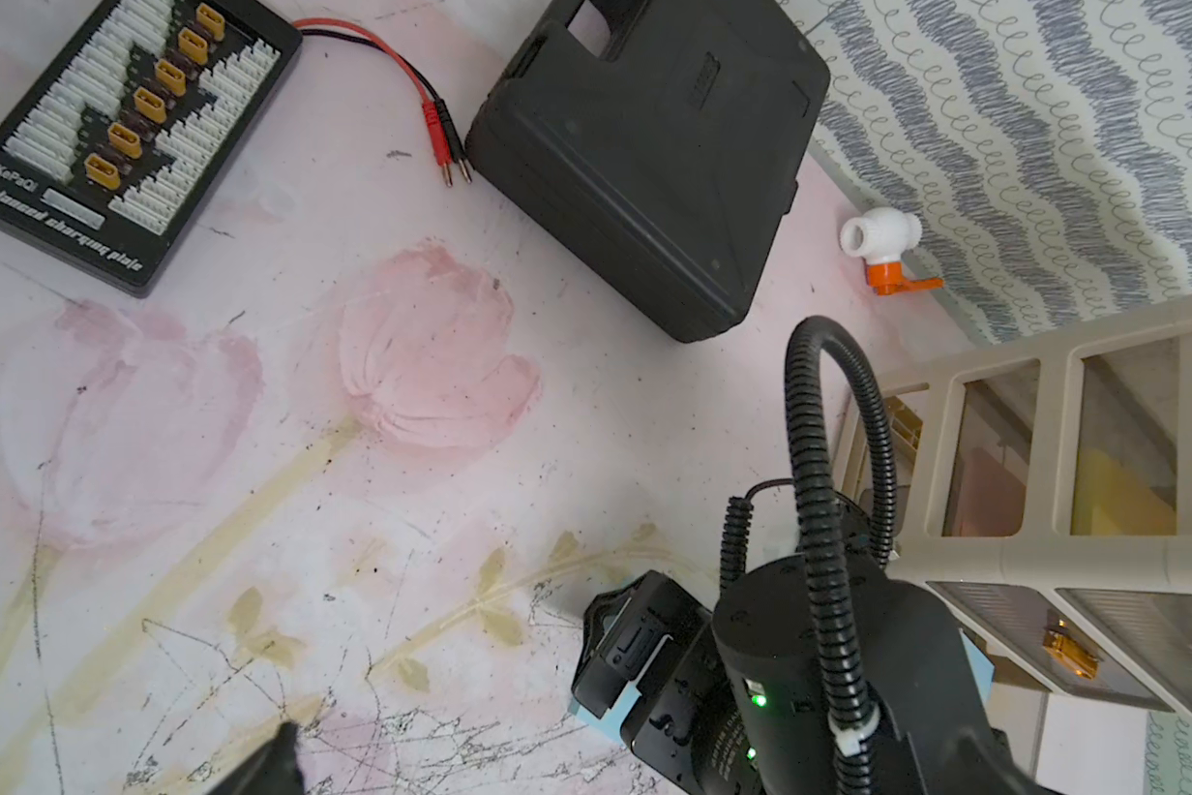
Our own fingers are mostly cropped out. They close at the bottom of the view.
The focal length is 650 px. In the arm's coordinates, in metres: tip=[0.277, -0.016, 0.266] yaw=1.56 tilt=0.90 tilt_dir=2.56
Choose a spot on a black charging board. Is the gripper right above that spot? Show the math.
Black charging board: at (96, 172)
Spot straight below the gripper: (317, 646)
Error right in the image ≈ -0.106 m
Error up in the image ≈ 0.178 m
Image right, in the arm's axes = (cos(yaw), sin(yaw)) = (cos(1.56), sin(1.56)) = (0.011, 1.000)
Image up, in the arm's axes = (-sin(yaw), cos(yaw)) = (-1.000, 0.011)
Move = error right · image right + error up · image up = -0.106 · (0.011, 1.000) + 0.178 · (-1.000, 0.011) = (-0.179, -0.104) m
New position = tip + move = (0.277, -0.016) + (-0.179, -0.104) = (0.098, -0.120) m
Distance to move = √((-0.179)² + (-0.104)²) = 0.207 m
Lined up (within 0.02 m)? 0.207 ≥ 0.02, so no
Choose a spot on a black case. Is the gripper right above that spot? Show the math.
Black case: at (644, 148)
Spot straight below the gripper: (317, 646)
Error right in the image ≈ 0.133 m
Error up in the image ≈ 0.247 m
Image right, in the arm's axes = (cos(yaw), sin(yaw)) = (cos(1.56), sin(1.56)) = (0.011, 1.000)
Image up, in the arm's axes = (-sin(yaw), cos(yaw)) = (-1.000, 0.011)
Move = error right · image right + error up · image up = 0.133 · (0.011, 1.000) + 0.247 · (-1.000, 0.011) = (-0.246, 0.136) m
New position = tip + move = (0.277, -0.016) + (-0.246, 0.136) = (0.031, 0.120) m
Distance to move = √((-0.246)² + 0.136²) = 0.281 m
Lined up (within 0.02 m)? 0.281 ≥ 0.02, so no
